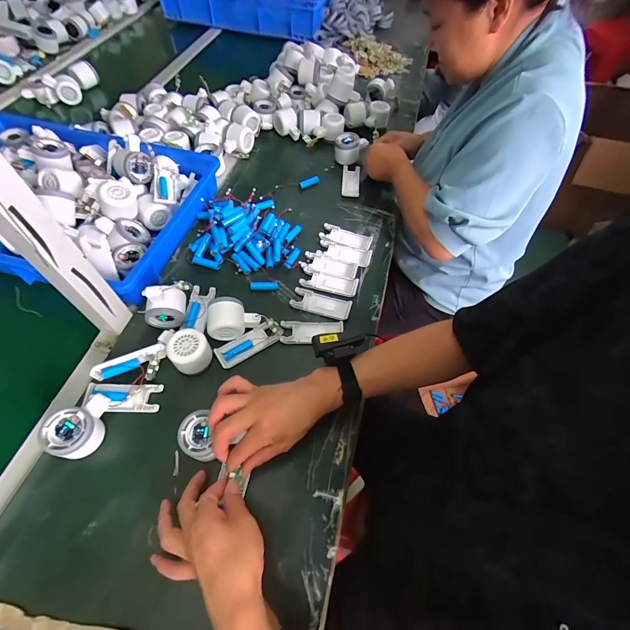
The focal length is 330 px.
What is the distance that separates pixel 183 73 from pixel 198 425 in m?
1.006

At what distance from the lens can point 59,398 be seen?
48.5 centimetres

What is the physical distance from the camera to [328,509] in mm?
431

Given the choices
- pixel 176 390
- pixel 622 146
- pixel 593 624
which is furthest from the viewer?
pixel 622 146

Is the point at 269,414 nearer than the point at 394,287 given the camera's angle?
Yes

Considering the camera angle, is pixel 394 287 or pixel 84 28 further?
pixel 84 28

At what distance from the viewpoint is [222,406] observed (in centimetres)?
39.7

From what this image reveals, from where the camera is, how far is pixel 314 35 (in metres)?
1.195

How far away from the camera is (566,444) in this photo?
0.235m

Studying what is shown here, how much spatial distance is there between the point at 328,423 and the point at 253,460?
0.125 metres

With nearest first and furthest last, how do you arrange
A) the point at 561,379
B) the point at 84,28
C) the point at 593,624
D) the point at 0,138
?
the point at 593,624 < the point at 561,379 < the point at 0,138 < the point at 84,28

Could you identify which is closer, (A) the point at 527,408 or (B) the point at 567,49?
(A) the point at 527,408

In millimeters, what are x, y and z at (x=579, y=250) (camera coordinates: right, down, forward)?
(232, -57, 290)

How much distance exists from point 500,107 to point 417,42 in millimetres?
1228

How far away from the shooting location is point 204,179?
2.247 feet

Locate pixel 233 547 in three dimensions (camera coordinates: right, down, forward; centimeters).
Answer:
(-7.9, 22.5, 32.0)

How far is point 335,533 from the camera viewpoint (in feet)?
1.371

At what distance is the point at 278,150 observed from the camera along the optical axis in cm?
86.8

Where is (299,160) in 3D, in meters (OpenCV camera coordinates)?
(-0.040, -0.396, 0.843)

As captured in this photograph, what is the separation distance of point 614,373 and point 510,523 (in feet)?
0.462

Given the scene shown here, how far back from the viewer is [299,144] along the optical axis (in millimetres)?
869

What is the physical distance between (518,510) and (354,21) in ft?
5.005

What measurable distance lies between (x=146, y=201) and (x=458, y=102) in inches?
25.13
